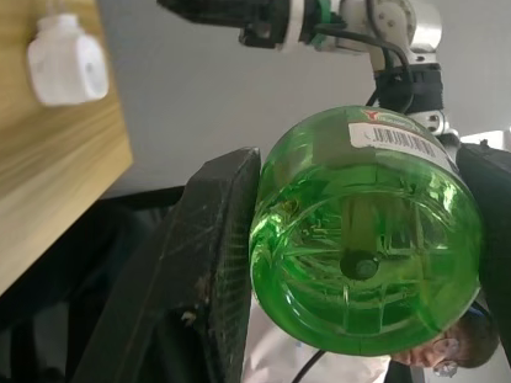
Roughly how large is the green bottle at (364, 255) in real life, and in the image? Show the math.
True size ≈ 4.7 cm
Opposite edges: (359, 355), (372, 109)
Size in pixels = √((372 − 359)² + (355 − 109)²) = 246 px
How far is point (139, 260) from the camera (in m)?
0.064
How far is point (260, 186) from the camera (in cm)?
9.1
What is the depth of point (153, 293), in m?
0.059
